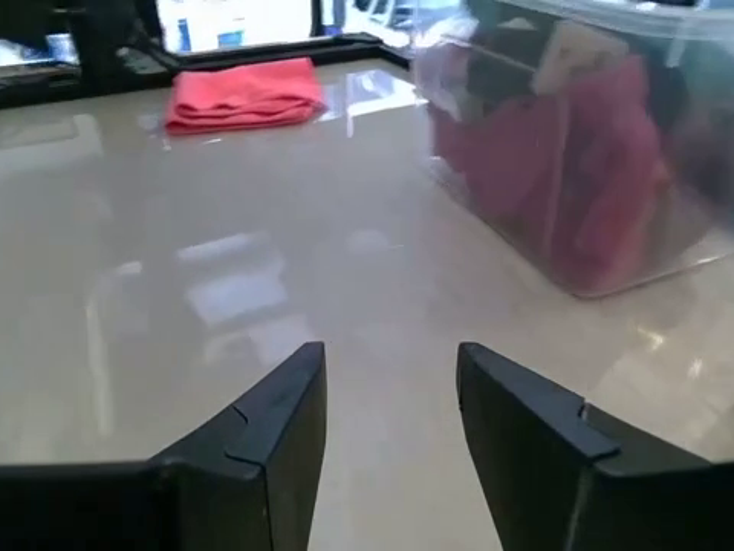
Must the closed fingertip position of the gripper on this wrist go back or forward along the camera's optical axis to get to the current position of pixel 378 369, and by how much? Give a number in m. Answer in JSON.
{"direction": "forward", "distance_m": 0.142}

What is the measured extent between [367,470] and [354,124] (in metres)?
0.384

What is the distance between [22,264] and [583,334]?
0.340m

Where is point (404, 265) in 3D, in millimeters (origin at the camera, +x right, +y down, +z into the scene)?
(23, -6, 321)

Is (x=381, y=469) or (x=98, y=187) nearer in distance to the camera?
(x=381, y=469)

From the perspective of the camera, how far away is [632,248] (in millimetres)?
282

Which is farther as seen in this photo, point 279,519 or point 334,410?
point 334,410

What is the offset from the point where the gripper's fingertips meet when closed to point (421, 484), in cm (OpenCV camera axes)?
(1.4, 6.4, 9.3)

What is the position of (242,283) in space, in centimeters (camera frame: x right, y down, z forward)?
(-7.5, 0.5, 30.3)

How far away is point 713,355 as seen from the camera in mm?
264

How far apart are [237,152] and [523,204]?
0.863ft

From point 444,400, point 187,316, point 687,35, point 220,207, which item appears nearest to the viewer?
point 687,35

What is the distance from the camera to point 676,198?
0.274 meters

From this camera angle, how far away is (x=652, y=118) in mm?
230

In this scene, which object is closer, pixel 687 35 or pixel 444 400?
pixel 687 35

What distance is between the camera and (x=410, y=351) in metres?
0.262

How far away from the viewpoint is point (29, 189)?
39.4 cm

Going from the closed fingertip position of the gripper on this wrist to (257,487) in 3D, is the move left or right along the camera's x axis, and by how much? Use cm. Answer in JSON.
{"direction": "left", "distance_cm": 1.9}

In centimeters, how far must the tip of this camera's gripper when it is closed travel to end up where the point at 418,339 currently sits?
16.2

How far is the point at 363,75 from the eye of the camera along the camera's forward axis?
0.657 meters

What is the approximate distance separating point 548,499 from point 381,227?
0.970ft

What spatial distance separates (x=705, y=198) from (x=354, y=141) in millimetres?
291

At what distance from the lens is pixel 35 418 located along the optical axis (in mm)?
221

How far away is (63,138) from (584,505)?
1.793 feet

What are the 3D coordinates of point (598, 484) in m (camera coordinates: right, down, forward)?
(0.027, 0.024, 0.059)

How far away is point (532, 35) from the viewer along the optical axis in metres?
0.267

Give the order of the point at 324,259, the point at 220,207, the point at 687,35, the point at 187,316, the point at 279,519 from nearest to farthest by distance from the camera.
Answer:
1. the point at 279,519
2. the point at 687,35
3. the point at 187,316
4. the point at 324,259
5. the point at 220,207
